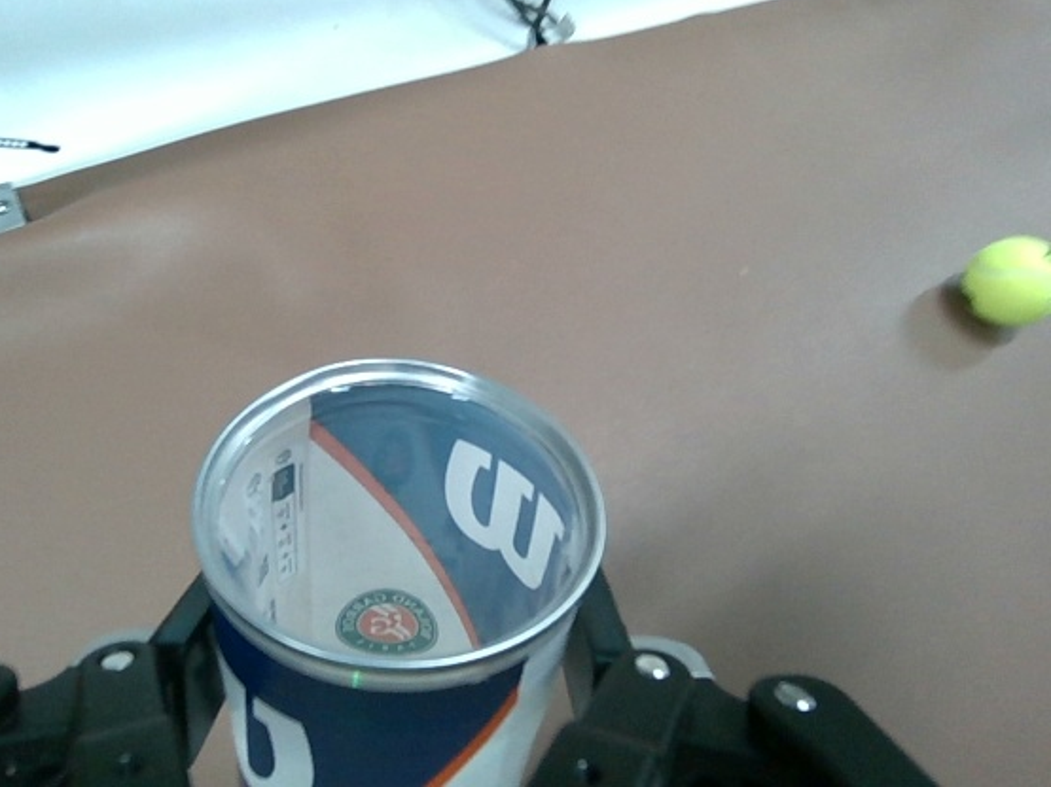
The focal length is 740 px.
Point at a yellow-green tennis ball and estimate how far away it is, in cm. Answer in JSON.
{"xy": [1006, 280], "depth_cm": 56.0}
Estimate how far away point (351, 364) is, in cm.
16.9
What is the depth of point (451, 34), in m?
0.640
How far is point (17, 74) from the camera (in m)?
0.523
